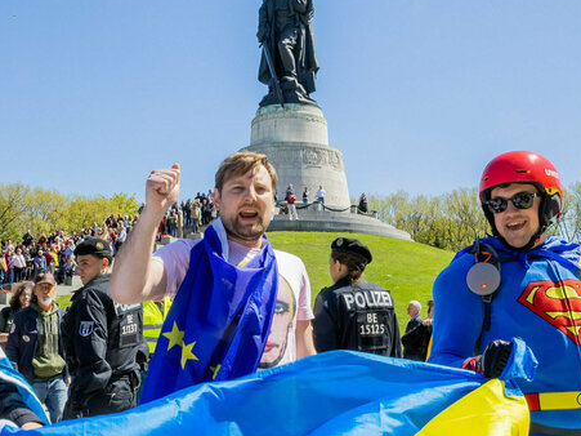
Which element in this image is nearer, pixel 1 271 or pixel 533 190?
pixel 533 190

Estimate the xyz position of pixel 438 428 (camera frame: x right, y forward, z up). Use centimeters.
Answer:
(53, 275, -77)

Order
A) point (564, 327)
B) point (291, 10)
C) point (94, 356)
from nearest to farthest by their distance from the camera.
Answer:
point (564, 327) → point (94, 356) → point (291, 10)

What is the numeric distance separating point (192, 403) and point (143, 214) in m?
0.72

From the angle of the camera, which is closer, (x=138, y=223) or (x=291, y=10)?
(x=138, y=223)

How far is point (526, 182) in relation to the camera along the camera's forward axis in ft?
11.8

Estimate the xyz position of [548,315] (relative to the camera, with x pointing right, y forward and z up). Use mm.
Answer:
(1131, 3375, -429)

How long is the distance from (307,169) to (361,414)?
111 feet

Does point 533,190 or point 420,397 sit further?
point 533,190

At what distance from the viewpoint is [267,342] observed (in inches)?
127

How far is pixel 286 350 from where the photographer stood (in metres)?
3.30

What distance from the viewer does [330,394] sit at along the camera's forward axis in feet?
9.56

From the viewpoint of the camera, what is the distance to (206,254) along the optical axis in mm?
3121

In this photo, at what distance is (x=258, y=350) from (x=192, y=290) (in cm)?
36

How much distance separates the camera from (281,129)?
120ft

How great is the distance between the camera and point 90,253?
6.32m

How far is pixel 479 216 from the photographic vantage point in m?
70.2

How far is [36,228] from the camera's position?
67.7 meters

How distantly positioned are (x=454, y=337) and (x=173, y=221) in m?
28.8

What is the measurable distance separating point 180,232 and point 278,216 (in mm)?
4284

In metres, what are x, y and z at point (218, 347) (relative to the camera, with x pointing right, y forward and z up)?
(-0.29, 2.96, -0.52)

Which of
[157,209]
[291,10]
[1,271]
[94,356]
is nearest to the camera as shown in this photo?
[157,209]

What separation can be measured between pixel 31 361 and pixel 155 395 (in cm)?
454
